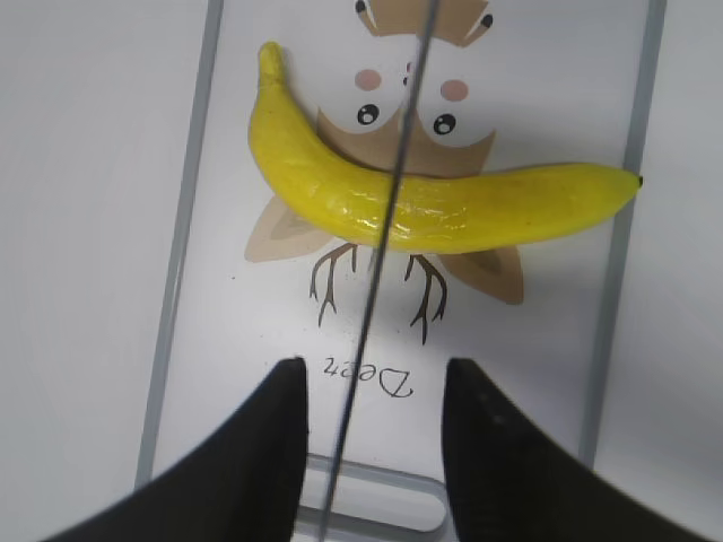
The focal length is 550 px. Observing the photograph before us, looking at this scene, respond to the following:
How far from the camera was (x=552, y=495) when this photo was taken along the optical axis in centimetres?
7.0

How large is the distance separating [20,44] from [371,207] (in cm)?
21.6

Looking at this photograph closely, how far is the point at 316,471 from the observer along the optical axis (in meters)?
0.286

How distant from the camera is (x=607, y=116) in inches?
10.58

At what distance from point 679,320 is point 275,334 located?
19.9 centimetres

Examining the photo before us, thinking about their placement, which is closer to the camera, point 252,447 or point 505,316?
point 252,447

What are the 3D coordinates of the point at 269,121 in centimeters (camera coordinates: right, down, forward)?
(-4.3, -6.0, 25.3)

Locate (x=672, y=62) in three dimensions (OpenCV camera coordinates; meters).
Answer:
(0.148, -0.091, 0.269)

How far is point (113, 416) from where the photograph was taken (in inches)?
11.72

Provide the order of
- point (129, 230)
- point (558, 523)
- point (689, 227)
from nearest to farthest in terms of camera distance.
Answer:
point (558, 523) < point (689, 227) < point (129, 230)

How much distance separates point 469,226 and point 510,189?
0.077ft

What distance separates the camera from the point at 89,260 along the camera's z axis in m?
0.298

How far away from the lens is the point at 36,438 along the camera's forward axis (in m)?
0.303

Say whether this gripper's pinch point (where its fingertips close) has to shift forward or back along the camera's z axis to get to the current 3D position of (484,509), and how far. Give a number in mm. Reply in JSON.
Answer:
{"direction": "back", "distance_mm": 33}

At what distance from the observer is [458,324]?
27.6 cm

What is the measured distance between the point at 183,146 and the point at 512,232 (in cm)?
17.3

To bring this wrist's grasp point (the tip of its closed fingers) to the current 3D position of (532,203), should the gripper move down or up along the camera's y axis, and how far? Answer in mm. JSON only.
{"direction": "up", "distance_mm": 53}

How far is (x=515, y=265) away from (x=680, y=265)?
7.9 centimetres

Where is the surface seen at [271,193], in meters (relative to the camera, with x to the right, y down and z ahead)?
(-0.048, -0.030, 0.283)

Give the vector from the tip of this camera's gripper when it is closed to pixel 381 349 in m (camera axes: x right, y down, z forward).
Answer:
(0.006, 0.016, 0.159)

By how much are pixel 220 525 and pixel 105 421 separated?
27.2 cm

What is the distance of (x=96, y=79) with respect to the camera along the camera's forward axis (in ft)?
0.971

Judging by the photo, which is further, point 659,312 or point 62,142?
point 62,142

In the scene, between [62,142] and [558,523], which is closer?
[558,523]

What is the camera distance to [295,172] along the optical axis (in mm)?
249

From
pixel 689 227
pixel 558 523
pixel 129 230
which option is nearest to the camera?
pixel 558 523

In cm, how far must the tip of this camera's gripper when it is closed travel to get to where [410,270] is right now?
16.0
